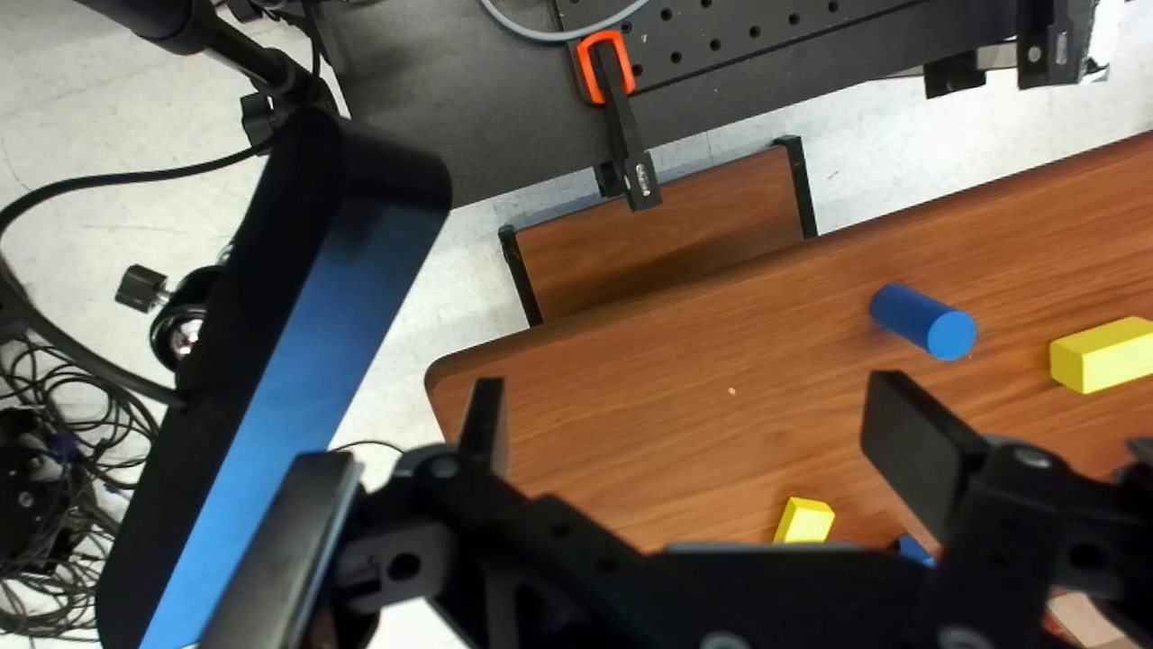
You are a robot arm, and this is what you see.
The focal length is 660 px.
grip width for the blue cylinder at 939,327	2.8cm.
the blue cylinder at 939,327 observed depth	38.4cm.
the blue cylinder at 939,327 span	7.2cm.
